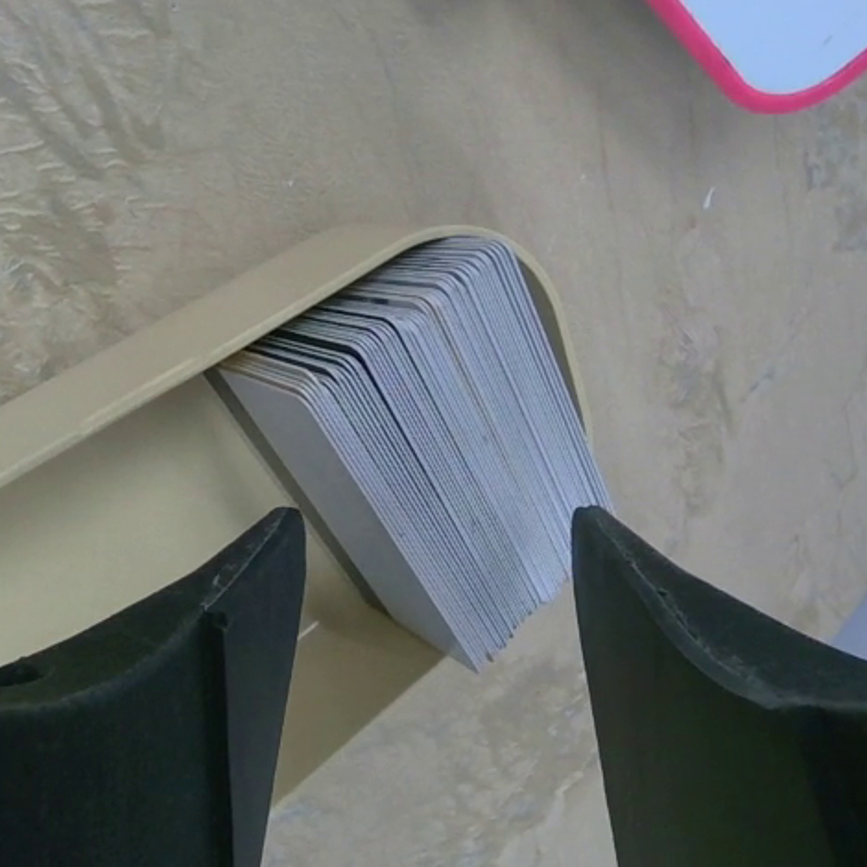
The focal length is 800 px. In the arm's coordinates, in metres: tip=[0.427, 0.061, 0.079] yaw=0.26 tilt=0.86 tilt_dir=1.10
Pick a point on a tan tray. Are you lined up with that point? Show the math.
Tan tray: pixel (52, 511)
Spot straight below the gripper: (400, 501)
Error right in the image ≈ -0.052 m
Error up in the image ≈ -0.009 m
Image right, in the arm's axes = (cos(yaw), sin(yaw)) = (cos(0.26), sin(0.26)) = (0.966, 0.257)
Image up, in the arm's axes = (-sin(yaw), cos(yaw)) = (-0.257, 0.966)
Move = error right × image right + error up × image up = -0.052 × (0.966, 0.257) + (-0.009) × (-0.257, 0.966) = (-0.048, -0.022) m
Target = tip + move = (0.427, 0.061) + (-0.048, -0.022) = (0.379, 0.039) m
Length of the move = √((-0.048)² + (-0.022)²) = 0.053 m
Lined up (within 0.02 m)? 0.053 ≥ 0.02, so no
